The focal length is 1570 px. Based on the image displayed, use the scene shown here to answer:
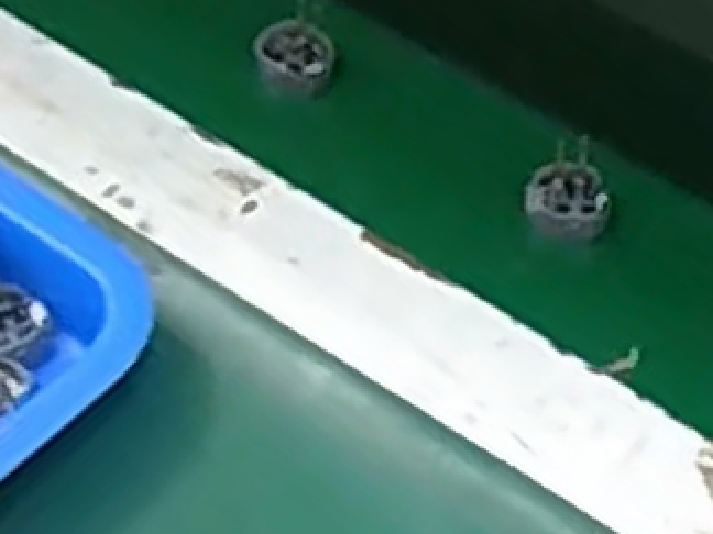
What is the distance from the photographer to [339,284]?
52.2 centimetres

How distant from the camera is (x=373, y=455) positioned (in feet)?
1.562

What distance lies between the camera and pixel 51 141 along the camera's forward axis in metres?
0.578

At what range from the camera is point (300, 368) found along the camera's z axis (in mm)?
503

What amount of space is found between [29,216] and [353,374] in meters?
0.119

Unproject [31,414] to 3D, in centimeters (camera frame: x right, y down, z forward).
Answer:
(-9.1, 4.2, 46.1)

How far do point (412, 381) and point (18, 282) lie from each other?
130 millimetres

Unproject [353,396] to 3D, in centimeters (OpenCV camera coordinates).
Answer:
(-0.1, 4.0, 49.3)

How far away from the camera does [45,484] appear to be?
48.8 centimetres

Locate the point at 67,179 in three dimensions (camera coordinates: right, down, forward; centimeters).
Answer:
(-9.9, -3.0, 55.9)

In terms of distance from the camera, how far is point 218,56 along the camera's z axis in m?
0.654

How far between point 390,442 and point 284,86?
182mm

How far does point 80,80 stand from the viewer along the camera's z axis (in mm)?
599

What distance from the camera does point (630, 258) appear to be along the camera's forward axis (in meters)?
0.550

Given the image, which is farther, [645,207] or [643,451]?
[645,207]

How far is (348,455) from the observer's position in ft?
1.567

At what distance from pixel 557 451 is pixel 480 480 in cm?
2.8

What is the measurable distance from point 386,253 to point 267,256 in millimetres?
39

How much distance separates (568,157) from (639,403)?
0.102 metres
